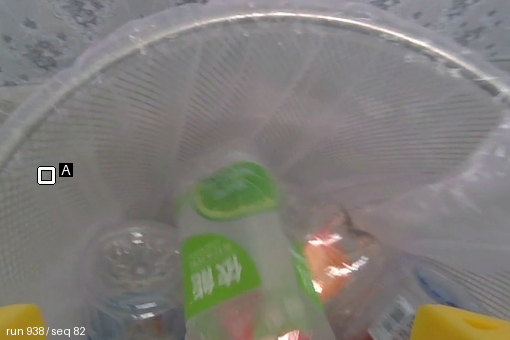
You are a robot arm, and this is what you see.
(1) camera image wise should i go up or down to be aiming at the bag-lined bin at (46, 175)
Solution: Up.
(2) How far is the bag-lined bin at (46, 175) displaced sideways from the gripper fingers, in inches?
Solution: 2.6 inches left.
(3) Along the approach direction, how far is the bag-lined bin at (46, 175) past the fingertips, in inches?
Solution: 2.1 inches.
